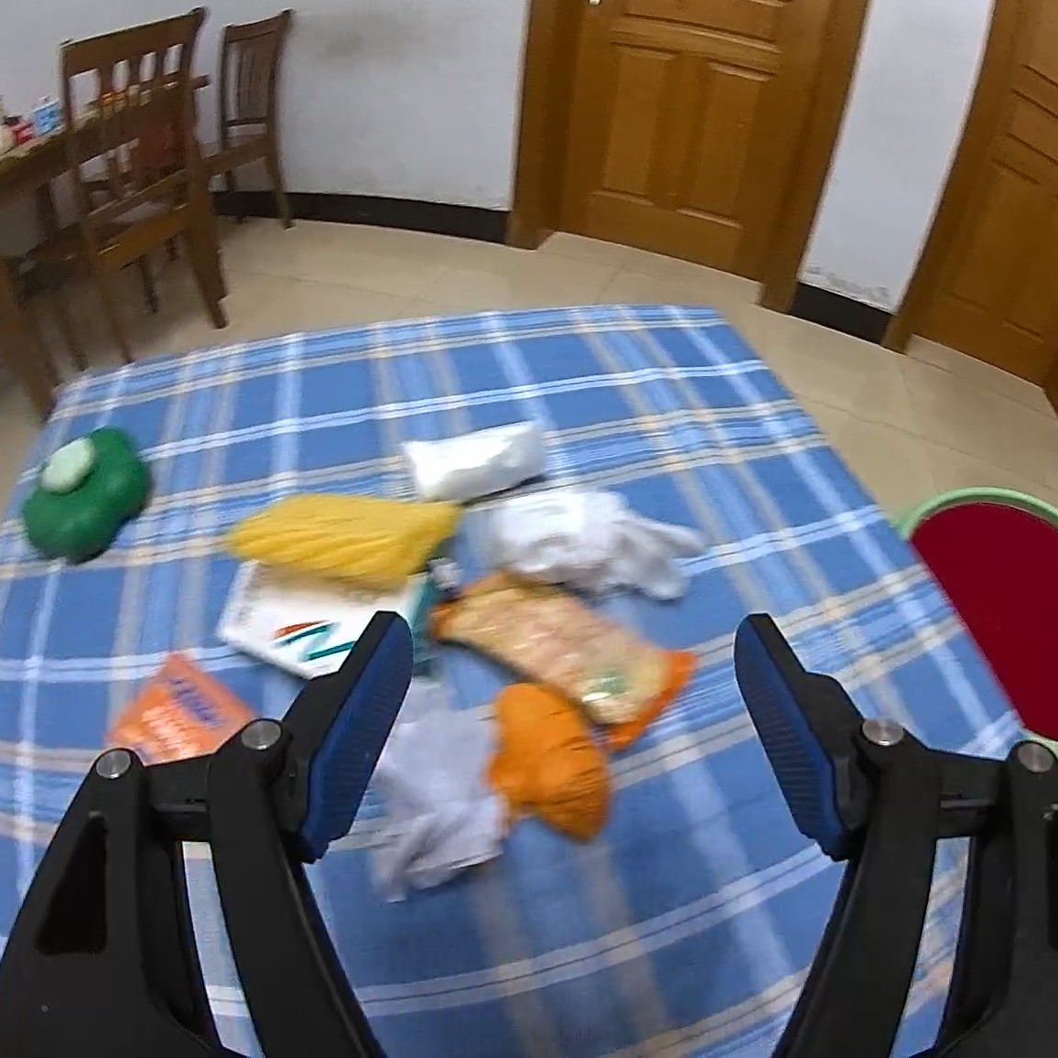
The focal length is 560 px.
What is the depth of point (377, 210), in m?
1.867
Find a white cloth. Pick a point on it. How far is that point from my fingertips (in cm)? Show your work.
Where the fingertips would meet: at (579, 621), depth: about 13.1 cm
White cloth: at (584, 539), depth: about 22.6 cm
Forward = object depth - fingertip depth = 22.6 - 13.1 = 9.5 cm
Right of the fingertips: about 0.2 cm
Down from the fingertips: about -0.9 cm
Straight-line distance = sqrt(forward^2 + right^2 + down^2) = sqrt(9.5^2 + 0.2^2 + (-0.9)^2) = 9.5 cm
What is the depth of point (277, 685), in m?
0.199
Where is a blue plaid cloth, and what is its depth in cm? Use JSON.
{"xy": [675, 932], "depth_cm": 14.9}
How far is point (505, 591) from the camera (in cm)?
23.1
